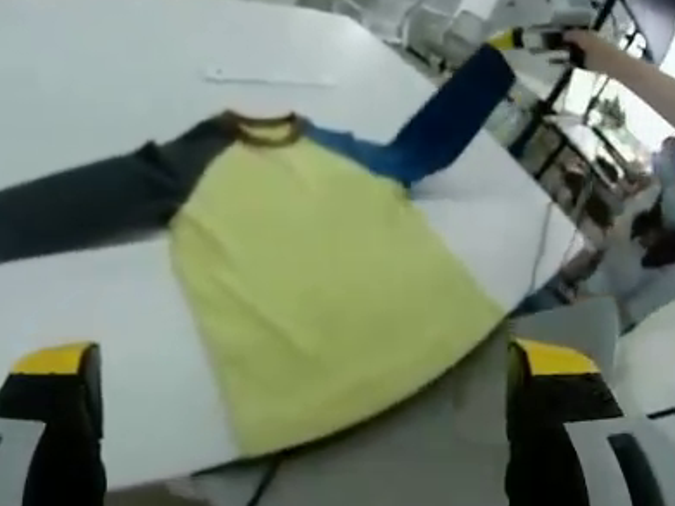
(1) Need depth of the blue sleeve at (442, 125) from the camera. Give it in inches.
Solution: 21.4
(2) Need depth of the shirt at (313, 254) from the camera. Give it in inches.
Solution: 16.4
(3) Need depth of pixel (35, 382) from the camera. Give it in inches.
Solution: 2.8
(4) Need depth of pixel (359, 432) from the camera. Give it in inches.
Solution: 12.3
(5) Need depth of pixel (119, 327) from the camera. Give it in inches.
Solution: 10.9
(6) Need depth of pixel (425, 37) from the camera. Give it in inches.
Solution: 131.8
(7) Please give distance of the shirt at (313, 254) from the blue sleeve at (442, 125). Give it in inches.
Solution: 12.2
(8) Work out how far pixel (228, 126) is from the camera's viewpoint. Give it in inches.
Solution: 18.9
